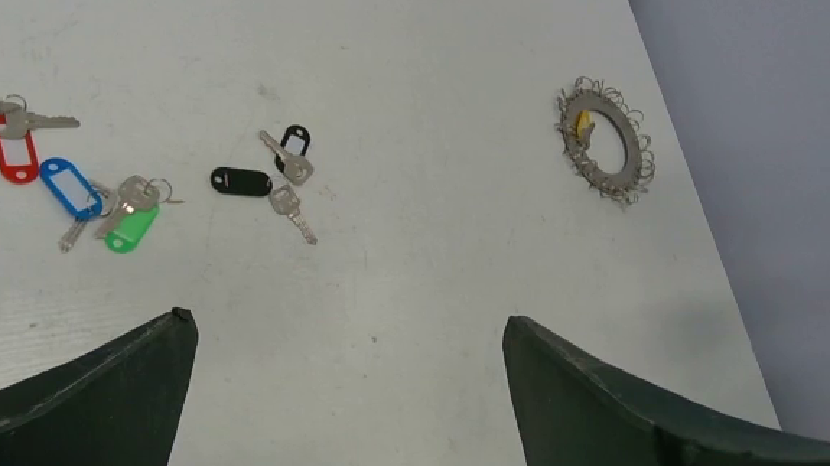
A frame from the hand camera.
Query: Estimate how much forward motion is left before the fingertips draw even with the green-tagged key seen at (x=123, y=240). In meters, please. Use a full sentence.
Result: The remaining forward travel before the fingers are even with the green-tagged key seen at (x=123, y=240) is 0.168 m.
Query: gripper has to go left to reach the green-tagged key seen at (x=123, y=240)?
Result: yep
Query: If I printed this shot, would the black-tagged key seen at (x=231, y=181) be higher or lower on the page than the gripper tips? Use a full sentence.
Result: The black-tagged key seen at (x=231, y=181) is higher in the shot.
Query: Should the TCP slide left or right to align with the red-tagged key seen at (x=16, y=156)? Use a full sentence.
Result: The red-tagged key seen at (x=16, y=156) is positioned to the gripper's left.
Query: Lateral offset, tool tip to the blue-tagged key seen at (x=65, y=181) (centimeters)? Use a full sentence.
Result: Laterally, the blue-tagged key seen at (x=65, y=181) lies away from the gripper tips by 19.5 cm to the left.
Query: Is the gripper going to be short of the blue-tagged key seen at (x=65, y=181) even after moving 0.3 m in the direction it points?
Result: nope
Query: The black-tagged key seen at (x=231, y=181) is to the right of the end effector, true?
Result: nope
